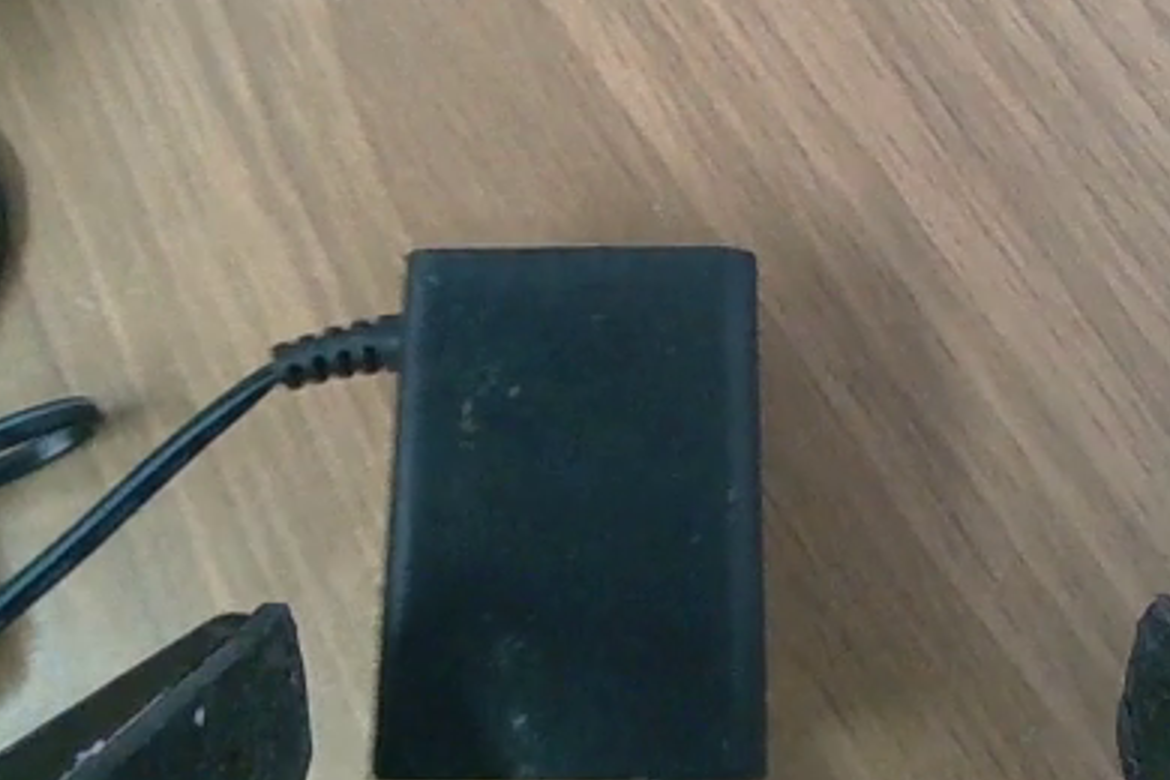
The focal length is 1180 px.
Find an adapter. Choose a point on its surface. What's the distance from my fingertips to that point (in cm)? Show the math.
Where the fingertips would meet: at (718, 675), depth ≈ 9.6 cm
Adapter: at (577, 511), depth ≈ 10.3 cm
Ahead = object depth - fingertip depth = 10.3 - 9.6 = 0.7 cm
Right of the fingertips ≈ -1.2 cm
Down from the fingertips ≈ -1.2 cm
Distance = √(ahead² + right² + down²) = √(0.7² + (-1.2)² + (-1.2)²) = 1.8 cm
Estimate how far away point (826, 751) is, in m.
0.121
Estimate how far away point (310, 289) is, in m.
0.142
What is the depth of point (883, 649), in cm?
12.4
